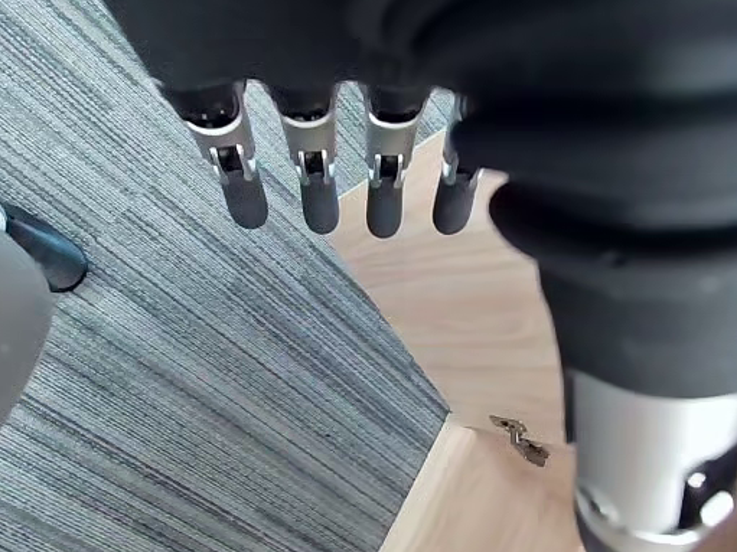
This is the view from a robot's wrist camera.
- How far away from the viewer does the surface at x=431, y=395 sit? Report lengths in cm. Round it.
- 76 centimetres
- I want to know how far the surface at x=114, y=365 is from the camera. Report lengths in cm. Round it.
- 53 centimetres
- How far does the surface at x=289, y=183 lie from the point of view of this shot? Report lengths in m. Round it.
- 0.67 metres
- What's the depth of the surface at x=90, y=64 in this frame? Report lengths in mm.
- 561 millimetres
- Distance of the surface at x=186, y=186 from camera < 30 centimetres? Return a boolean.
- false
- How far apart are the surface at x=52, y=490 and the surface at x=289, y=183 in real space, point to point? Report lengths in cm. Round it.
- 49 centimetres
